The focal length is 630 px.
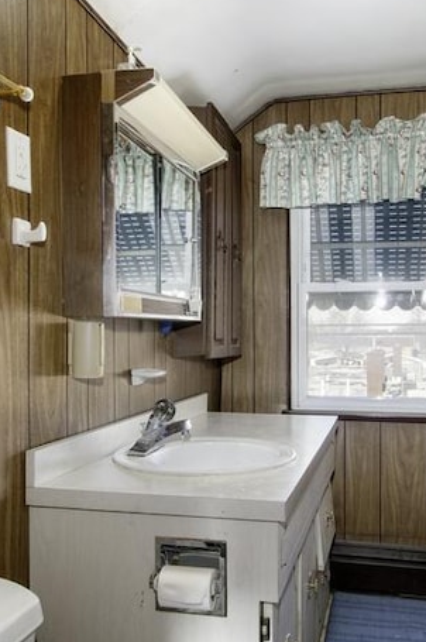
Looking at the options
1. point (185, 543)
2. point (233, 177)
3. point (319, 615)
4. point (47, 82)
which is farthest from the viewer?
point (233, 177)

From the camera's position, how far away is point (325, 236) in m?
3.15

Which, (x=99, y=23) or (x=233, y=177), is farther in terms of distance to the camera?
(x=233, y=177)

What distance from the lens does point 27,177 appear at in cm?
153

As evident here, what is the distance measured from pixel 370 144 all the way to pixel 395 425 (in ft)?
4.40

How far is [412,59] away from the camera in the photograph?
273 centimetres

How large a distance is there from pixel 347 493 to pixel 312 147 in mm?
1689

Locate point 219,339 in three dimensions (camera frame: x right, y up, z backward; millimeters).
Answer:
(32, -83, -2708)

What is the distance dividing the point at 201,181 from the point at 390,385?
4.51 ft

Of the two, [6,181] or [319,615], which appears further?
[319,615]

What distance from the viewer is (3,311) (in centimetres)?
145

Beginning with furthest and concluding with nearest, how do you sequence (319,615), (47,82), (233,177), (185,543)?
1. (233,177)
2. (319,615)
3. (47,82)
4. (185,543)

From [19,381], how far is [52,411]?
0.18 metres

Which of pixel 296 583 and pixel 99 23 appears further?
pixel 99 23

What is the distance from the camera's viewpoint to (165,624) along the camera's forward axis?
1391 mm

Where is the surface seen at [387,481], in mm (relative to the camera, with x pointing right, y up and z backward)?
(845, -781, -2977)

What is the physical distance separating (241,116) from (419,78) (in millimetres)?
851

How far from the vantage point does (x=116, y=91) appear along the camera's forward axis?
5.60 feet

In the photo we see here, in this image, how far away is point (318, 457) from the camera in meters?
1.92

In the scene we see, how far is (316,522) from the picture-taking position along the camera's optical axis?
6.55 feet

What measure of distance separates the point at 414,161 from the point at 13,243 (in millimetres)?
2047

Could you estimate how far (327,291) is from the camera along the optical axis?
10.3 feet

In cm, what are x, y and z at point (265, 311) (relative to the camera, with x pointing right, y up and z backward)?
(27, 4, -318)
